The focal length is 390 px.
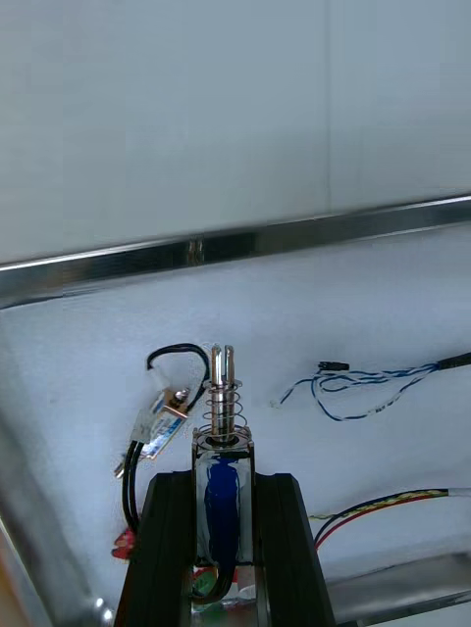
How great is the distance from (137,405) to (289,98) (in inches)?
6.05

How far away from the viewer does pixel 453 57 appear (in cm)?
15.8

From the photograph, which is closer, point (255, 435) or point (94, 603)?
point (255, 435)

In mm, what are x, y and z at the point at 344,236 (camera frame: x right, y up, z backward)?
(54, 31, -176)

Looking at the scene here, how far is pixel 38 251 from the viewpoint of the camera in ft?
0.526

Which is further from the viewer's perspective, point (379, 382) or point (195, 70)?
point (379, 382)

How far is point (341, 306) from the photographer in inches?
7.36

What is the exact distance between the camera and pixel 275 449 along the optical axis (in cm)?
21.1

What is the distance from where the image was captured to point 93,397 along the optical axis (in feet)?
0.604

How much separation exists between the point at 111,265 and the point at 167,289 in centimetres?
2.6

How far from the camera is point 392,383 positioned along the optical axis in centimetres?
20.7

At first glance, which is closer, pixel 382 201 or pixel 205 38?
pixel 205 38

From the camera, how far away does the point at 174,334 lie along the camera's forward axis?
180 millimetres

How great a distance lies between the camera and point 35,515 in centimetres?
19.4

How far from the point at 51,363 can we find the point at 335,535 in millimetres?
202

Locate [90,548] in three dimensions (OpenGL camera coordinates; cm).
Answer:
(-7.7, -13.9, -21.7)

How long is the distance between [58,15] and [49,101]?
0.028m

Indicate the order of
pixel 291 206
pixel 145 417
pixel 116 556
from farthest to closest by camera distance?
pixel 116 556, pixel 145 417, pixel 291 206

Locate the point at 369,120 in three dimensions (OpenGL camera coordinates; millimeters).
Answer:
(61, 78, -162)

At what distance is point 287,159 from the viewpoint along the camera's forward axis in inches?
6.39

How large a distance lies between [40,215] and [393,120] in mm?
153

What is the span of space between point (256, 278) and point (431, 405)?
0.423 ft

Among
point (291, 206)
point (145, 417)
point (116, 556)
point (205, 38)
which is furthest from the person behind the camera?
point (116, 556)
